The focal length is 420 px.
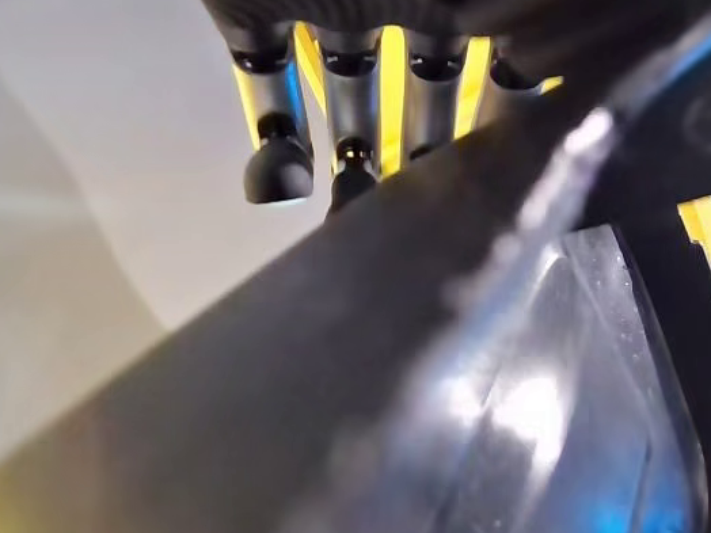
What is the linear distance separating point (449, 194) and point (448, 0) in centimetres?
2.5

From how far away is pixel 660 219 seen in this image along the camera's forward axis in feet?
0.31

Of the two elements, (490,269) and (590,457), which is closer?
(490,269)

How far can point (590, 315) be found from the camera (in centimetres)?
9.2

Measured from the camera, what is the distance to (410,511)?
0.215 ft

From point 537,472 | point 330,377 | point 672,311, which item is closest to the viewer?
point 330,377

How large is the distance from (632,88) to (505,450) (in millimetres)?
66

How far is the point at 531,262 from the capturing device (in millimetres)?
65

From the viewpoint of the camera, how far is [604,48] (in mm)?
48

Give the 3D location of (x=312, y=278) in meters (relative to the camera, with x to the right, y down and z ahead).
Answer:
(-0.006, 0.002, 0.063)

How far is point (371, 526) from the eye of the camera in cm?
6.3

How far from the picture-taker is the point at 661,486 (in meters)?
0.10

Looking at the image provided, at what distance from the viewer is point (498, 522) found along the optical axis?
0.08 m

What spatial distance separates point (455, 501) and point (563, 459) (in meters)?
0.03

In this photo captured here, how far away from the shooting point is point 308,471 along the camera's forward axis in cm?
5.3

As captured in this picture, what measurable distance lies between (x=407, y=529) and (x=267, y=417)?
0.107ft

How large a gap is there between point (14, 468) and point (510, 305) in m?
0.08

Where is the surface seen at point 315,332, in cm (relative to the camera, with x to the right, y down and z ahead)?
(-0.5, 0.9, 5.9)

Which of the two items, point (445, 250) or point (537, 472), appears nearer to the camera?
point (445, 250)

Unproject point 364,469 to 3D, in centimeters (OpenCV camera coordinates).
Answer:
(0.1, 2.7, 5.5)

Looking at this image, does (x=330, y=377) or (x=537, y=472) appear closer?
(x=330, y=377)

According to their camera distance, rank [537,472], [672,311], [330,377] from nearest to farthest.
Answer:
1. [330,377]
2. [537,472]
3. [672,311]

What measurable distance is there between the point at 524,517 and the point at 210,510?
0.06m
